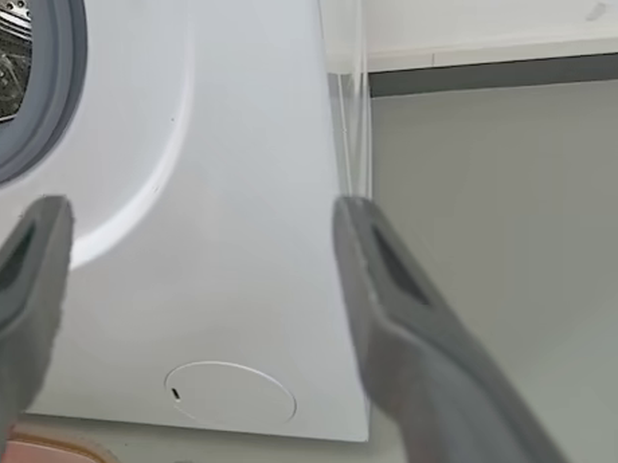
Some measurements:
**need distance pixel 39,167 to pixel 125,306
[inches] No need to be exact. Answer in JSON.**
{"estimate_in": 5}

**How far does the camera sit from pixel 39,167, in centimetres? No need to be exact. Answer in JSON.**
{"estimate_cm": 44}

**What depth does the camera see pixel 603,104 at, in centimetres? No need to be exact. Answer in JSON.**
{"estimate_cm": 97}

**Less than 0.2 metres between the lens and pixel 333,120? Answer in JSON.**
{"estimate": false}

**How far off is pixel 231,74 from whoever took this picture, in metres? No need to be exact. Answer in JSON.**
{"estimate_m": 0.35}

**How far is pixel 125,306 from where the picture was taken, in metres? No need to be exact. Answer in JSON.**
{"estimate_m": 0.50}

